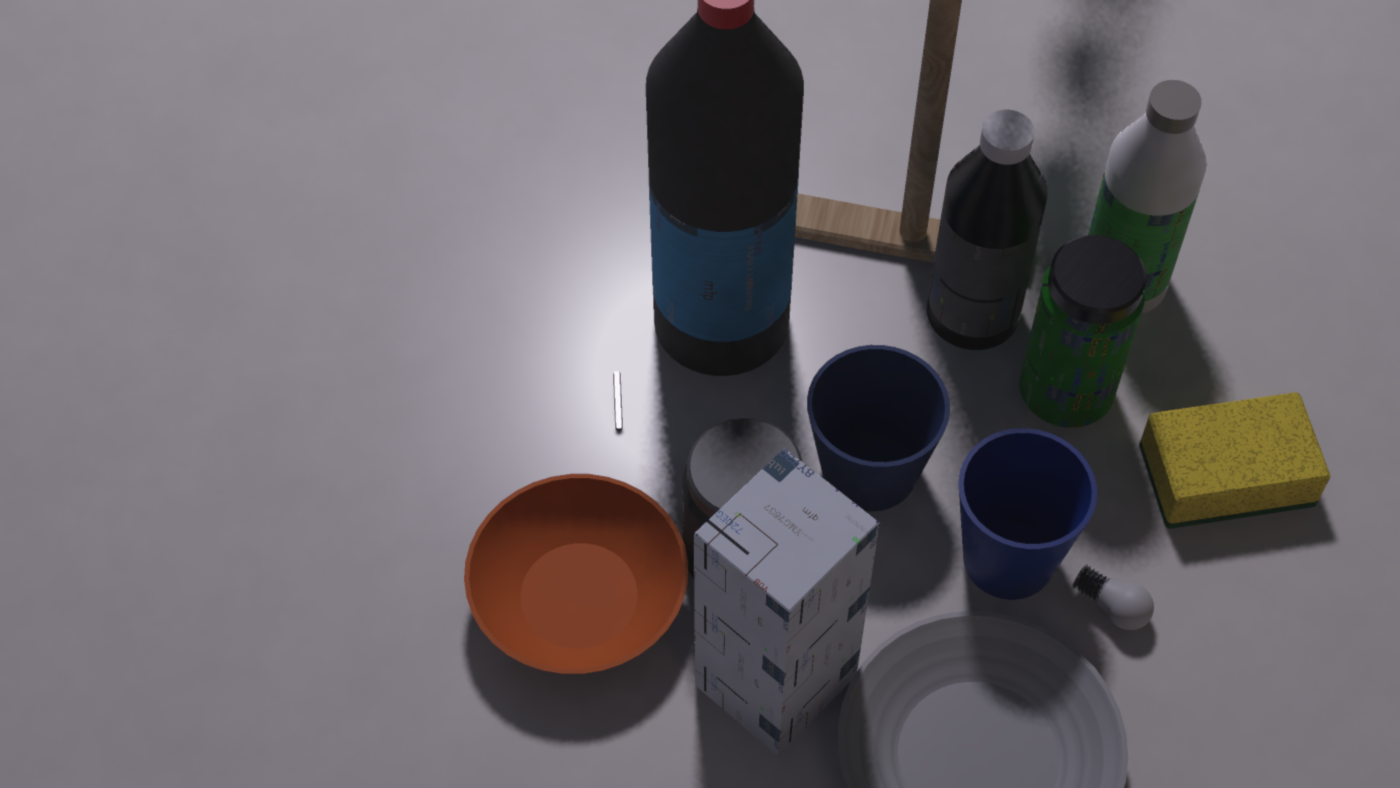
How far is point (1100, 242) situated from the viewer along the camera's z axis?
1.242 m

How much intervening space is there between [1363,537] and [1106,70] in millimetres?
387

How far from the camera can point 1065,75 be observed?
1480 millimetres

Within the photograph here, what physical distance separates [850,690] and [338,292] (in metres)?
0.435

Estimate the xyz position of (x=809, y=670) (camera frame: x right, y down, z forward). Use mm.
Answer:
(59, 150, 1151)

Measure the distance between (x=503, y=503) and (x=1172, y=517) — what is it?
40.2 centimetres

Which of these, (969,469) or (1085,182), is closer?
(969,469)

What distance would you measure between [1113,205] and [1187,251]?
0.129 metres

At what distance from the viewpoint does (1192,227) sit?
1411 millimetres

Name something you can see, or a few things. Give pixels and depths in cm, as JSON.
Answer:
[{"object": "bottle", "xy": [987, 236], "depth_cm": 125.6}, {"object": "bowl", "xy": [576, 573], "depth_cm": 127.1}]

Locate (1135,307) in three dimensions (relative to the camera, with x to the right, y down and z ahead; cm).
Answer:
(25.2, -5.0, 123.0)

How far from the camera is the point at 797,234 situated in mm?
1401

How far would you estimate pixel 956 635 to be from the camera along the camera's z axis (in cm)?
123.4

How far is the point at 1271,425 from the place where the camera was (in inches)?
50.67

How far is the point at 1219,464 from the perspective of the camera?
1.273 m

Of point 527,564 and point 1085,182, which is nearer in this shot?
point 527,564

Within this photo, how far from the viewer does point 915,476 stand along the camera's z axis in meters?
1.266

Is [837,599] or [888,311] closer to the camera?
[837,599]
